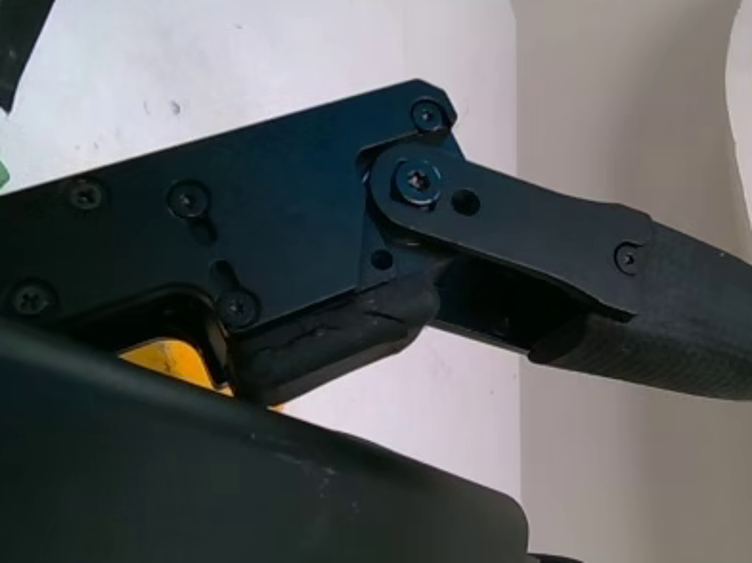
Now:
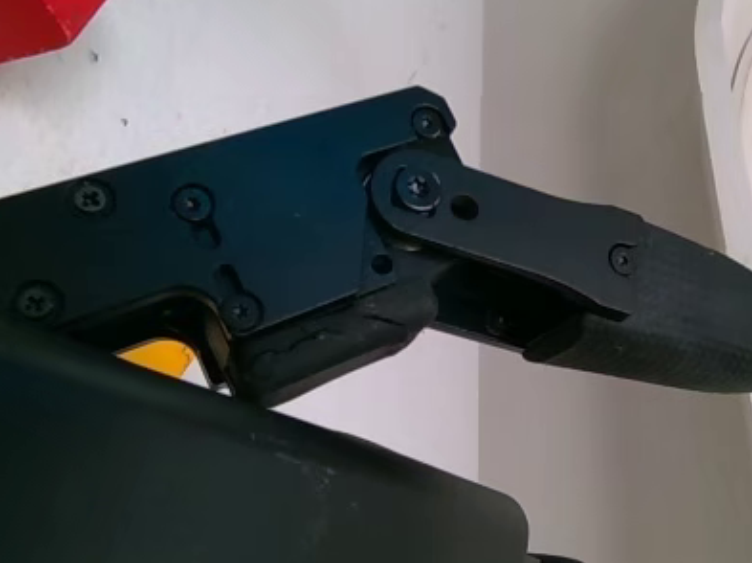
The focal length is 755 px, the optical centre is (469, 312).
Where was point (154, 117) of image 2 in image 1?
hidden
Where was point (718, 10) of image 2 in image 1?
[749, 54]
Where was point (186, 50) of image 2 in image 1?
[256, 99]
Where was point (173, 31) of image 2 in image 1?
[244, 81]
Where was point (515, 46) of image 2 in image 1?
[545, 91]
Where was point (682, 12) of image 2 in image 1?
[710, 56]
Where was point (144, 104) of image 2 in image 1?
hidden
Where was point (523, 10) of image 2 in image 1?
[552, 56]
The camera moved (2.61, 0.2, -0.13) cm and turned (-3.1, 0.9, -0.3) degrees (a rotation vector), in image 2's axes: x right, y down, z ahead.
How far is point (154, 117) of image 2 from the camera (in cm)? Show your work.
Match in image 1: hidden, so can't triangulate
Estimated depth ≈ 32.0 cm
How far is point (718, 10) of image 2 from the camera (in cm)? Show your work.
Match in image 1: (749, 54)
Lens distortion: small
Corrected for the turn = (749, 54) rotated by (3.1, -0.9, 0.3) degrees = (743, 11)
Parallax in x = 743 - 718 = 25 px
Pixels from centre = 743 - 469 = 274 px
Depth = (focal length × move right - pixels from centre × move ahead) / parallax = (755 × 2.61 - 274 × (-0.13)) / 25 = (1970.55 - (-35.62)) / 25 = 2006.17 / 25 = 80.2 cm
